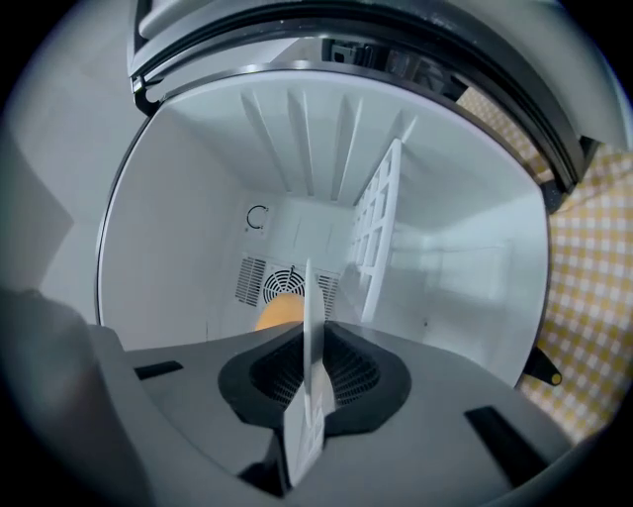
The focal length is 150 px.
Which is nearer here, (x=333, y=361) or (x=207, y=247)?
(x=333, y=361)

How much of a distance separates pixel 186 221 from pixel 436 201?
0.327 meters

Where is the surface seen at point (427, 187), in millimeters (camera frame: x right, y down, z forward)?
(124, -70, 140)

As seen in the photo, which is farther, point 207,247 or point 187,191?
point 207,247

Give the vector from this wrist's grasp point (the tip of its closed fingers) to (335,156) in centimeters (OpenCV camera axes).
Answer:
(2.6, -14.9, 3.4)

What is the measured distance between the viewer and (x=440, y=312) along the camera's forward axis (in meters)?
0.187

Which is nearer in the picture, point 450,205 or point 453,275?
point 450,205

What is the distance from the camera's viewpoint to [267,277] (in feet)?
0.853

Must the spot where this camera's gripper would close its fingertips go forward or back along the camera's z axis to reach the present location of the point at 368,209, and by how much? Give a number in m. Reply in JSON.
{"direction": "forward", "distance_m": 0.047}

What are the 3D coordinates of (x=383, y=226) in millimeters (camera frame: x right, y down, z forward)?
(44, -16, 96)

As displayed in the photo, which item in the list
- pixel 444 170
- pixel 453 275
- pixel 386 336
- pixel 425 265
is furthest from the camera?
pixel 425 265

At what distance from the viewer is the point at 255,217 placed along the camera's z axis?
0.270 metres

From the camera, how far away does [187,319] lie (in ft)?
0.586

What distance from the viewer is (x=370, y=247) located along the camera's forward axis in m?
0.119

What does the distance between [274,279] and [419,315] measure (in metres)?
0.275

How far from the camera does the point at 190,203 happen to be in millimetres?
157

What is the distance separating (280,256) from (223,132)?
0.202 metres

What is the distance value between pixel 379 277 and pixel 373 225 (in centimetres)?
5.2

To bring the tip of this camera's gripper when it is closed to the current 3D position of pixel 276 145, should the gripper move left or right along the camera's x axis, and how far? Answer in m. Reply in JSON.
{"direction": "left", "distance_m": 0.037}

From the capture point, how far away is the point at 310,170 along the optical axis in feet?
0.582

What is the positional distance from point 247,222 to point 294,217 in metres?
0.092

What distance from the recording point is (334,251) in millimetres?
258

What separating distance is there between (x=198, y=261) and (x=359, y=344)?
0.788 feet

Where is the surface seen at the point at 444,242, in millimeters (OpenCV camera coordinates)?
(222, -13, 216)

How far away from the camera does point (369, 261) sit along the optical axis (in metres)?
0.116

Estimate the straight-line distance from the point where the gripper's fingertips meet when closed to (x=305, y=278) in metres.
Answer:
0.147

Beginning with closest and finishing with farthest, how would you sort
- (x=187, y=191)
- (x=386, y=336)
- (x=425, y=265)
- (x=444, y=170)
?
(x=386, y=336) → (x=444, y=170) → (x=187, y=191) → (x=425, y=265)
